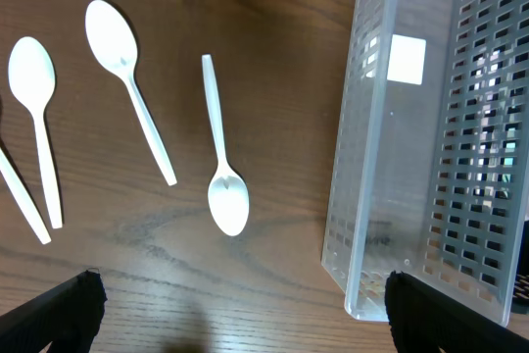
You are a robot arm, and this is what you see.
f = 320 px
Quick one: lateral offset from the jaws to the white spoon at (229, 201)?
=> left 1.1 cm
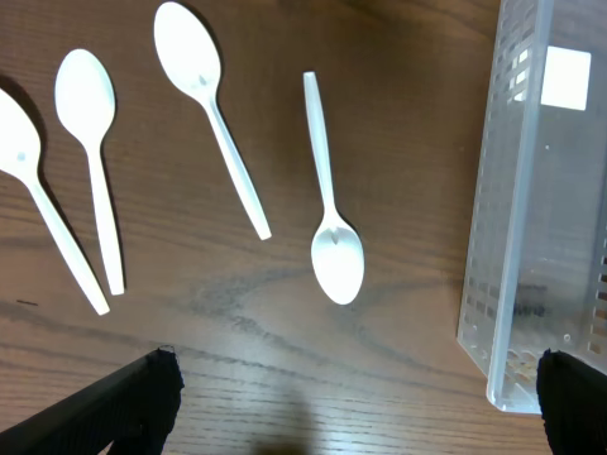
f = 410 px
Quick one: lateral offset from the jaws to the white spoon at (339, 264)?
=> left 1.1 cm
